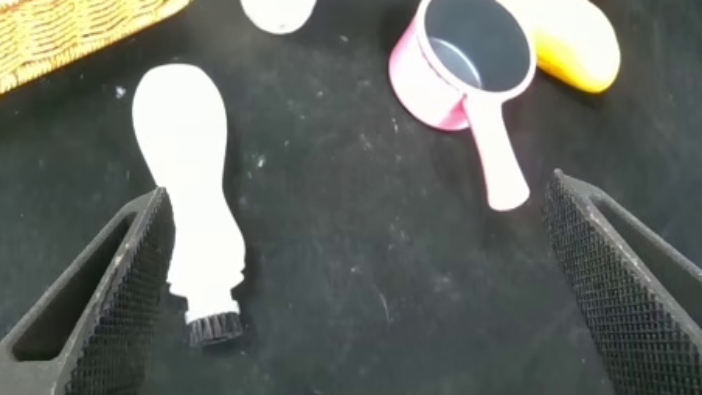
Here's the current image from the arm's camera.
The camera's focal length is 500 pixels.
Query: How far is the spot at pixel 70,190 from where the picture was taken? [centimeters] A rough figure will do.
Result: The camera is 26 centimeters from the spot at pixel 70,190.
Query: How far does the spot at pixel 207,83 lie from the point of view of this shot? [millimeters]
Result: 272 millimeters from the camera.
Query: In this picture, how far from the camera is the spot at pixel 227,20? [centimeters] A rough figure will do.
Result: Roughly 33 centimeters from the viewpoint.
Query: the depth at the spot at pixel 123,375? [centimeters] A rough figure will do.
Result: The camera is 9 centimeters from the spot at pixel 123,375.
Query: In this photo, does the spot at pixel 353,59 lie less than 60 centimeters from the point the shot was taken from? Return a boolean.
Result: true
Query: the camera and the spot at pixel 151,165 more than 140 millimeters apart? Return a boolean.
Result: true
